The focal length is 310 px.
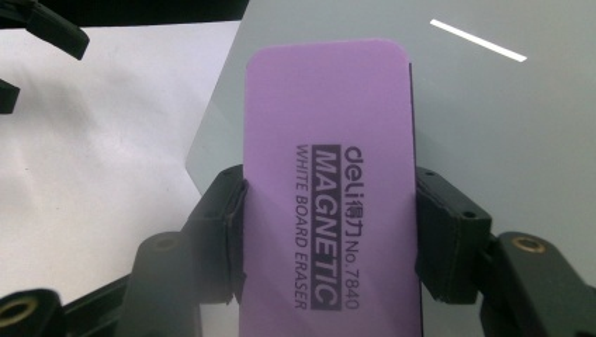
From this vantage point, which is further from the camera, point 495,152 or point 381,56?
point 495,152

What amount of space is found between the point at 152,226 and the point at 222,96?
100mm

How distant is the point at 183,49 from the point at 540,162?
404mm

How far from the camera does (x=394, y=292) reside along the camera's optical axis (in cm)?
7.1

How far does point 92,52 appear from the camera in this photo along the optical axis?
1.160ft

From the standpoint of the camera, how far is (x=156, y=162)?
0.246m

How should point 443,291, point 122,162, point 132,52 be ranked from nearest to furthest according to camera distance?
point 443,291
point 122,162
point 132,52

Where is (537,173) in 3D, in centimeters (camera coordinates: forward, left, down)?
(9.6, -7.6, 0.2)

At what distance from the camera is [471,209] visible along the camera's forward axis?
6.6cm

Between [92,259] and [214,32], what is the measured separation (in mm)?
369

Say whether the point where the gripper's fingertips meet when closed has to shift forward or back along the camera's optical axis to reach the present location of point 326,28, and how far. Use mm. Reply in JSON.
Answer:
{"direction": "forward", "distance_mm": 41}

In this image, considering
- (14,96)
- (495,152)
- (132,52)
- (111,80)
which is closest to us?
(495,152)

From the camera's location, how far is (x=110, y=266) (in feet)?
0.590

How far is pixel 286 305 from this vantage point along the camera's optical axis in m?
0.074

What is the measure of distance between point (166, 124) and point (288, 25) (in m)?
0.167

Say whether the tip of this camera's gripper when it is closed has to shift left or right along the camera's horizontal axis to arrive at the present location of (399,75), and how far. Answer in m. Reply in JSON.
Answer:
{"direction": "right", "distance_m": 0.018}

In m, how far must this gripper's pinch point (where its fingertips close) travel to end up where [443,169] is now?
0.047

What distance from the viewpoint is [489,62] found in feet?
0.351

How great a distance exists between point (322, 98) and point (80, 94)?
308mm

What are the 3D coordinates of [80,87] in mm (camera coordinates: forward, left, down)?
(300, 214, -80)

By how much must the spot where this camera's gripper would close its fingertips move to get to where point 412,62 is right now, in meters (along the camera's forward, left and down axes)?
(0.013, -0.038, -0.050)

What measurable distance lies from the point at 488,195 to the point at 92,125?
29.7 cm

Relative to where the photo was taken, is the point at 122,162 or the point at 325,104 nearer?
the point at 325,104

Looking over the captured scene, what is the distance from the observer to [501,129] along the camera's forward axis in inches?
4.09

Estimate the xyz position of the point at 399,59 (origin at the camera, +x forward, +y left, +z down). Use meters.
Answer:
(0.079, -0.027, -0.028)

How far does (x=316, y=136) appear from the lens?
7.9cm

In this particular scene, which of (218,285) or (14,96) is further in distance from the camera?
(14,96)
